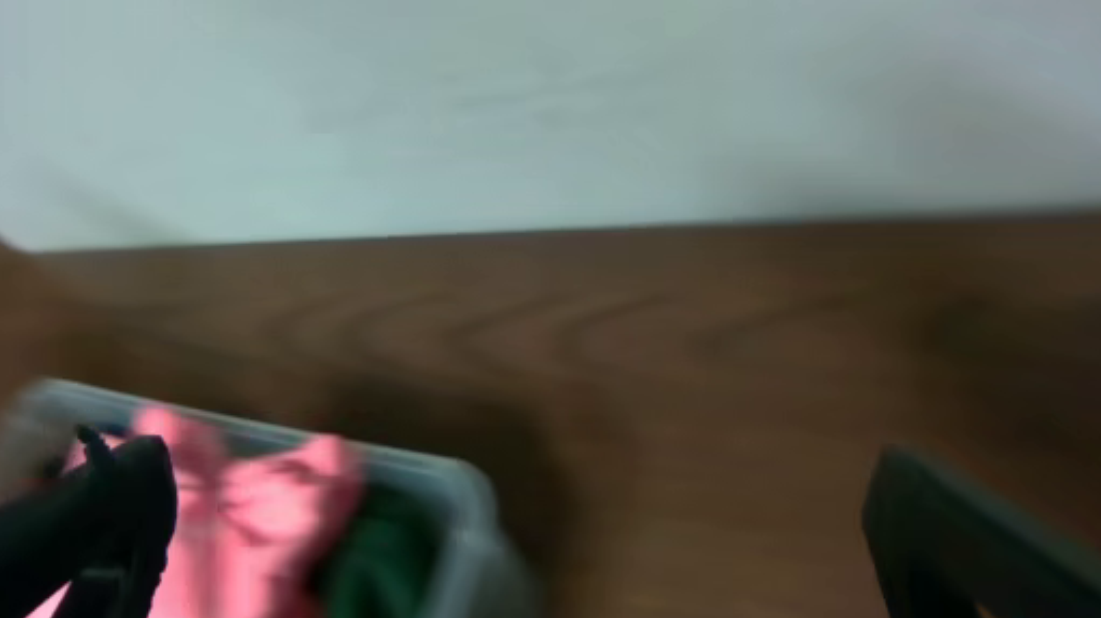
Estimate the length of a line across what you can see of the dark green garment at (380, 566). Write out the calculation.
True size ≈ 4.9 cm
Endpoints: (333, 551), (429, 583)
Size in pixels = sqrt((429 - 333)^2 + (583 - 551)^2) = 101 px
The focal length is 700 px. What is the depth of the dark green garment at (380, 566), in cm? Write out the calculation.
Distance = focal length * true size / size in pixels = 700 * 4.9 / 101 = 34.0 cm
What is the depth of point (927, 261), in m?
0.465
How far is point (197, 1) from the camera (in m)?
0.496
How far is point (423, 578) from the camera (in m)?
0.327
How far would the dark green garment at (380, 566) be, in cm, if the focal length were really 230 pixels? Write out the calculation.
Distance = focal length * true size / size in pixels = 230 * 4.9 / 101 = 11.2 cm
